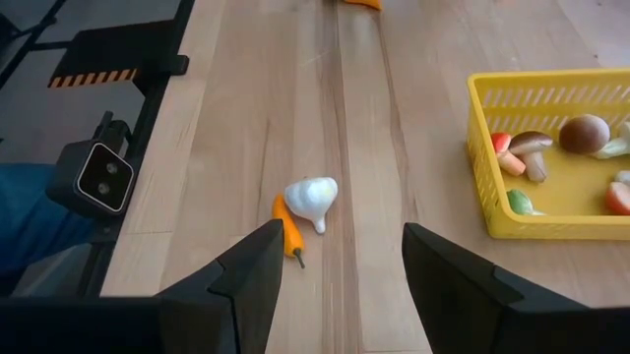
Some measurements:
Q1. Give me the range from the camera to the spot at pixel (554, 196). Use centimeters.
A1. 22.8 cm

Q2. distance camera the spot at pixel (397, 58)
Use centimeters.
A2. 32.0 cm

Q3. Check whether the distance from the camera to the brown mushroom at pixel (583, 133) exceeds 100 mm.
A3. Yes

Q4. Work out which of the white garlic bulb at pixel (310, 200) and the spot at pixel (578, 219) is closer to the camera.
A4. The spot at pixel (578, 219)

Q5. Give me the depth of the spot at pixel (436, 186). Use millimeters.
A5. 245 mm

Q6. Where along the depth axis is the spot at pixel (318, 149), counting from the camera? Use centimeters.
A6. 27.3 cm

